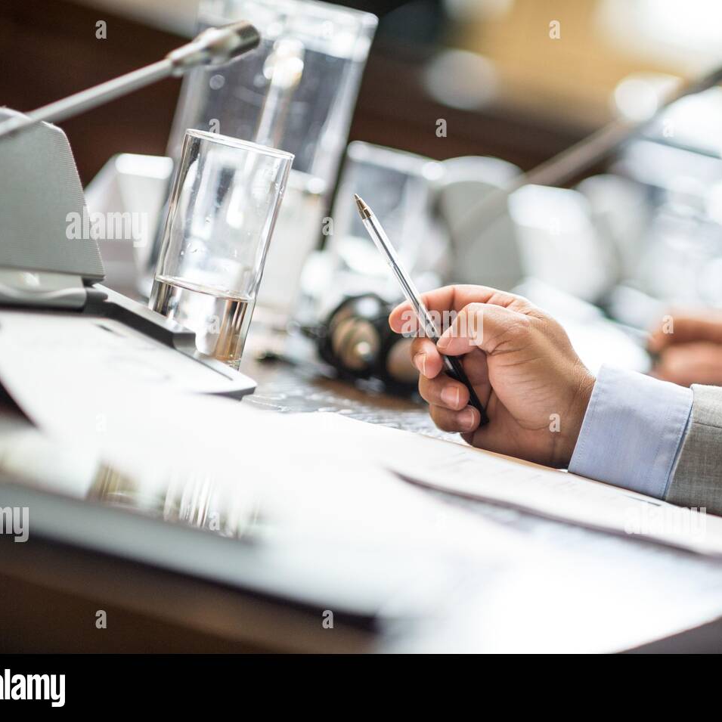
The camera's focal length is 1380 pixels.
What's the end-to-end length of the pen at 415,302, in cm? 14.4
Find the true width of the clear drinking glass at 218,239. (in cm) 6.0
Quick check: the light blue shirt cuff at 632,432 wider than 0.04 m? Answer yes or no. Yes
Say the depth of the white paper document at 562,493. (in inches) 26.8
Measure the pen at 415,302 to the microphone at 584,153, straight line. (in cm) 47.4
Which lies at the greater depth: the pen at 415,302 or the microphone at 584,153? microphone
